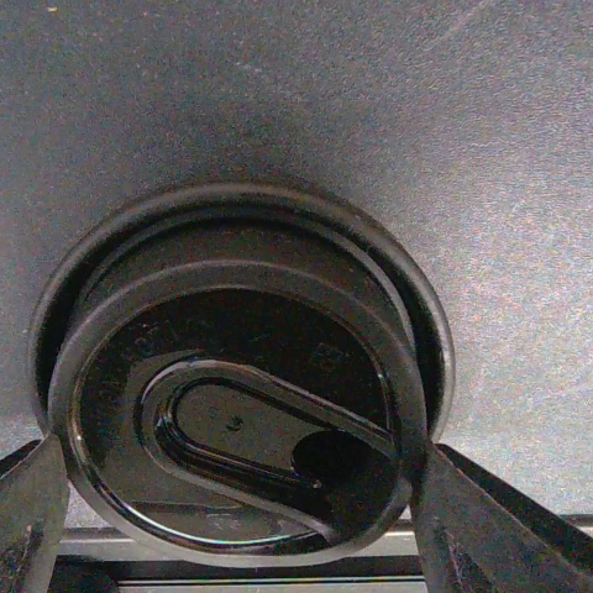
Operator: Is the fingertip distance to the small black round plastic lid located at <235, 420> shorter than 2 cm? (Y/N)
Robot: Y
